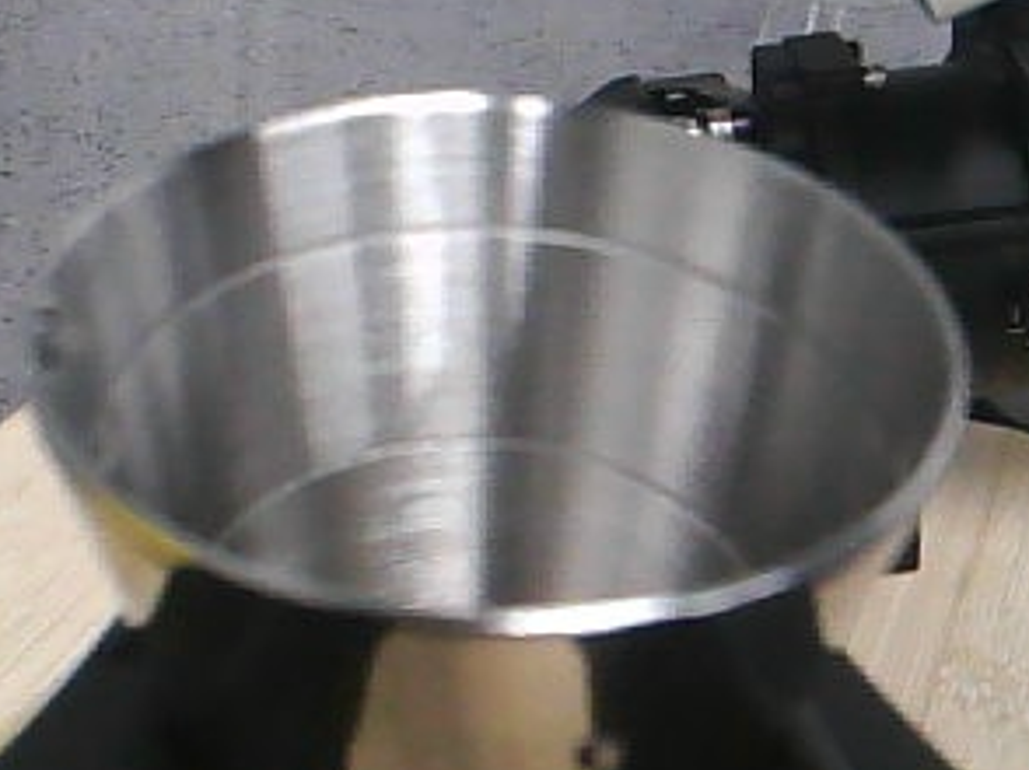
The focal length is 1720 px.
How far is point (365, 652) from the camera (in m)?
0.071
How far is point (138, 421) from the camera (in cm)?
9.7
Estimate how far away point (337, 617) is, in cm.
7.0
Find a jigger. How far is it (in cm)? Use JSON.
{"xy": [449, 404], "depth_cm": 11.5}
